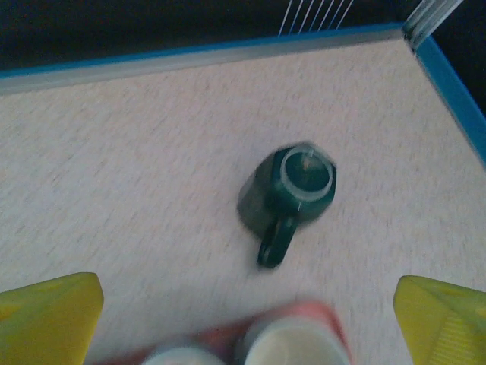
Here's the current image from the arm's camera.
The dark green mug is on the left or the right of the end effector? Reply in plain English. -> Right for the dark green mug.
How far ahead, along the approach direction, is the dark green mug from the gripper fingers? Reply in plain English. -> 14.6 centimeters from the fingertips.
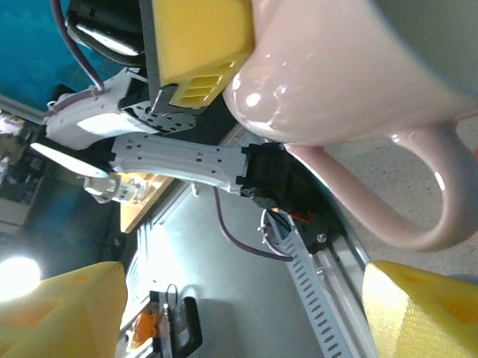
The white mug is on the left or the right of the end effector? Reply in plain English. -> Right for the white mug.
